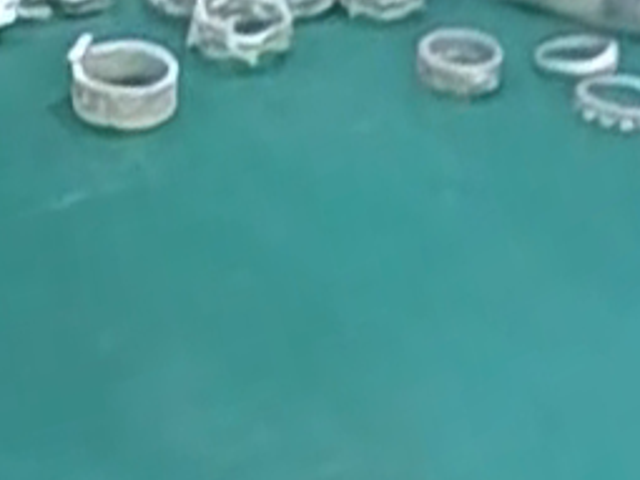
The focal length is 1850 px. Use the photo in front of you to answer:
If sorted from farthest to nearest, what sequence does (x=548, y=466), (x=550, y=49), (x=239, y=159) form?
(x=550, y=49) > (x=239, y=159) > (x=548, y=466)

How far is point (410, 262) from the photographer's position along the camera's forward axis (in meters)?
0.38

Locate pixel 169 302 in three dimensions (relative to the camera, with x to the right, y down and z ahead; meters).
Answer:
(-0.030, 0.012, 0.364)

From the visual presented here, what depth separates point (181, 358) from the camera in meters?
0.35

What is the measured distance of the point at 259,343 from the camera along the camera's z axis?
1.162ft

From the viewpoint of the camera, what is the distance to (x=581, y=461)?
1.114ft

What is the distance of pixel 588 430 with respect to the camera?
0.34 meters

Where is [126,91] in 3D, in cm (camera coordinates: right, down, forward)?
(-4.4, -3.4, 42.0)

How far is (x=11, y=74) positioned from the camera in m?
0.44

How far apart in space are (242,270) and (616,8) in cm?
15.7

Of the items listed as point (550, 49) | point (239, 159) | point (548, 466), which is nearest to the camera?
point (548, 466)

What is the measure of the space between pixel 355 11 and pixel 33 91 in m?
0.09

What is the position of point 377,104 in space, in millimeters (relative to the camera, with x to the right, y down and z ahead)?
(14, -32, 438)

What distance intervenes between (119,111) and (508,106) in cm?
9.3

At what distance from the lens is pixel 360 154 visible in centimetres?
41.6

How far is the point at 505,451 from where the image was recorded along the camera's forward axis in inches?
13.23

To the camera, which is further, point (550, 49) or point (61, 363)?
point (550, 49)

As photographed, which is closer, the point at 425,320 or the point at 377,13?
the point at 425,320

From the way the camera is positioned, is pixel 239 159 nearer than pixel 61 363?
No

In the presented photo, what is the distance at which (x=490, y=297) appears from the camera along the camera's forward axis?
37.5 centimetres

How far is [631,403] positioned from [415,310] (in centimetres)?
4.5

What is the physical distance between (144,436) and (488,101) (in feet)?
0.49

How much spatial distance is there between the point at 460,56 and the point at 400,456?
0.487 feet
